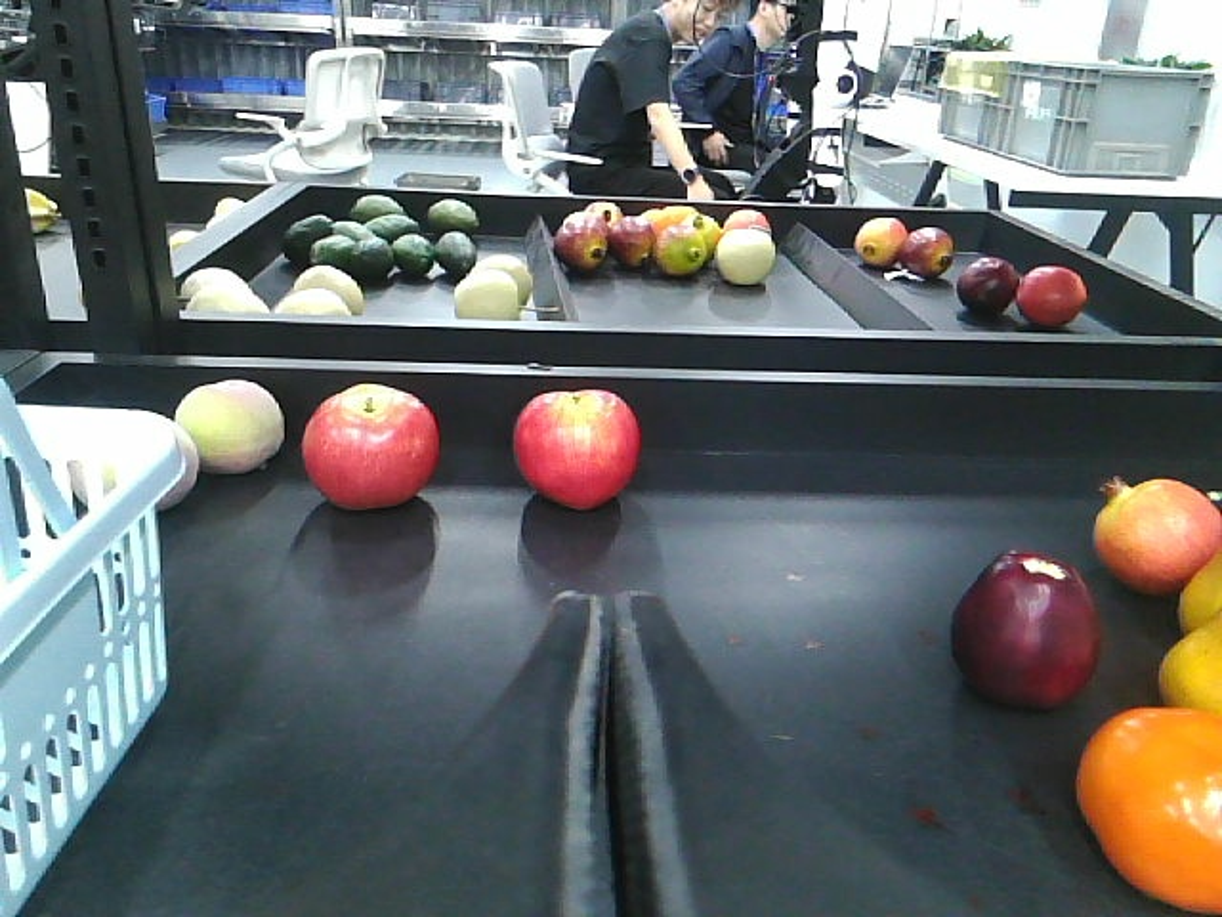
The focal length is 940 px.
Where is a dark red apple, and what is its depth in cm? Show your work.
Location: (1024, 629)
Edges: (1017, 706), (1036, 554)
Apparent size = √((1036 - 1017)² + (706 - 554)²) = 153 px
Physical size ≈ 8.3 cm
Depth = focal length × physical size / apparent size = 940 × 8.3 / 153 = 51.0 cm
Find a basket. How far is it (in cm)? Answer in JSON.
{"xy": [83, 621], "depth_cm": 40.7}
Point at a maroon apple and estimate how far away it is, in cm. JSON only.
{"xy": [1051, 297], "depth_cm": 117.6}
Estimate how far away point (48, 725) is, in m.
0.389
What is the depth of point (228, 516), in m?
0.704
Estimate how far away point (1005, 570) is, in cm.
52.6
